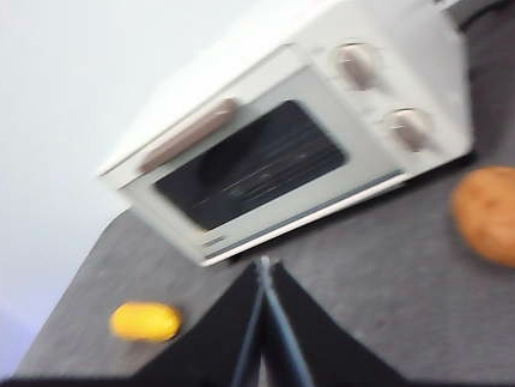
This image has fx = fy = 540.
[INFO] the potato at 508,216 along-axis offset from the gripper tips: 21.3 cm
[INFO] the potato at 508,216 left or right of hand: right
